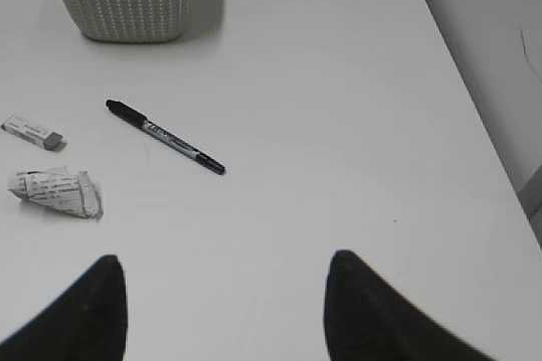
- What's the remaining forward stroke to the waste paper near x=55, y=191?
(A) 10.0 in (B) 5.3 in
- (A) 10.0 in
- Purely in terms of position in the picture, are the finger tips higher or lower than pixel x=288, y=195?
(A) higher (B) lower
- (B) lower
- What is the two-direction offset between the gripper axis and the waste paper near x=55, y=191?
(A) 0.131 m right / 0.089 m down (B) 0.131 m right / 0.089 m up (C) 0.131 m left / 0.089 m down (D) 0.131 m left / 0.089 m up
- (C) 0.131 m left / 0.089 m down
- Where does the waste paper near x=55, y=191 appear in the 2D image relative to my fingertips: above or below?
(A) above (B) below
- (A) above
